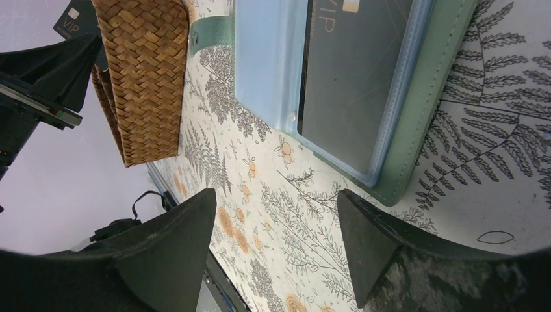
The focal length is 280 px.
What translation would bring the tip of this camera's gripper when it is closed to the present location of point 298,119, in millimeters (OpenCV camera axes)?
(13, -42, 18)

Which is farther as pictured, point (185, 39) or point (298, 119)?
point (185, 39)

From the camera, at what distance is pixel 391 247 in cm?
7.8

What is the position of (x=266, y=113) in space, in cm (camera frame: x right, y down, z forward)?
(-0.8, -3.1, 18.9)

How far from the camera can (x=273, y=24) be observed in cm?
16.0

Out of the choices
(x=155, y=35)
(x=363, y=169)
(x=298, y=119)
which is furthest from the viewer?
(x=155, y=35)

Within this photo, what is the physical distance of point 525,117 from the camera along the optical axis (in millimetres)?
88

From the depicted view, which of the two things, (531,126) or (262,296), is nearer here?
(531,126)

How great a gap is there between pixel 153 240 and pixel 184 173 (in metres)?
0.40

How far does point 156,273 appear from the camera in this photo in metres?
0.08

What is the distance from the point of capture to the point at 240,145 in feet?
0.86

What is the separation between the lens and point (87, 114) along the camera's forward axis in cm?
65.8

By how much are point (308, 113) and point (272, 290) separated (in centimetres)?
21.4

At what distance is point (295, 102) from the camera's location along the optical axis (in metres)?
0.17

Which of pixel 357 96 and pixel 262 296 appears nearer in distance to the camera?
pixel 357 96

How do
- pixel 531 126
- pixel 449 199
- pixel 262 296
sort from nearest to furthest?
pixel 531 126 < pixel 449 199 < pixel 262 296

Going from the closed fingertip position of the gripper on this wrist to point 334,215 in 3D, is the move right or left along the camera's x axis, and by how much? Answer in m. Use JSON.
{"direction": "right", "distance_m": 0.037}

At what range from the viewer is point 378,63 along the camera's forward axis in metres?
0.11

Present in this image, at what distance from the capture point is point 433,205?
0.12 meters

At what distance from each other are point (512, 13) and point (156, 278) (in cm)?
13.0

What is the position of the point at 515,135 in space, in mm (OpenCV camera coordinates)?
(78, -8, 92)

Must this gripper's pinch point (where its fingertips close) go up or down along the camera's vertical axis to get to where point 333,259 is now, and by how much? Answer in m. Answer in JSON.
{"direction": "down", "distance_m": 0.050}

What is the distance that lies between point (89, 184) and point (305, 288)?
716 millimetres

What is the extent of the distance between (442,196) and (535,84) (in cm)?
5.2

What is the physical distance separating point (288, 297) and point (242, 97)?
0.19m

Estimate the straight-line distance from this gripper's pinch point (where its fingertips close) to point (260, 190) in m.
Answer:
0.11

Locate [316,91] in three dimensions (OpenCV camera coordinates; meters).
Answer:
(0.020, -0.035, 0.147)
